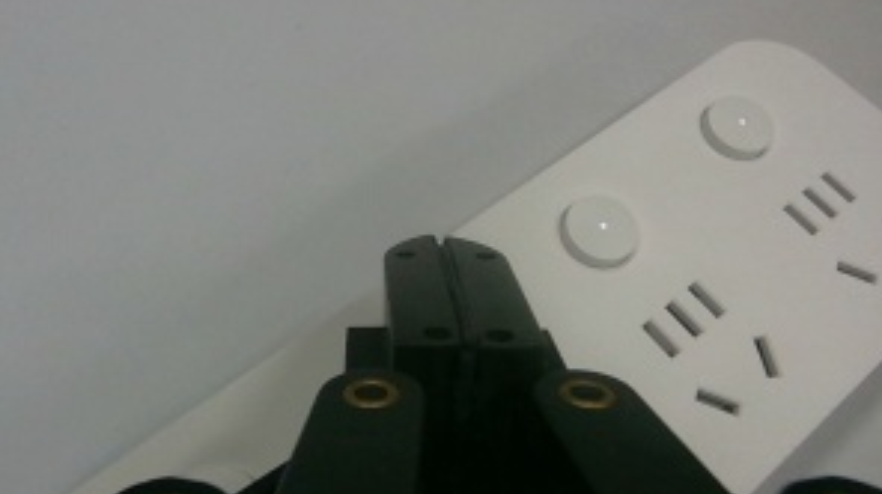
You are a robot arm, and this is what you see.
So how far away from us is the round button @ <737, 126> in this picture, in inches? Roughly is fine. 5 inches.
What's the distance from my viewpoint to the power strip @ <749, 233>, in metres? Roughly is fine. 0.13 metres.
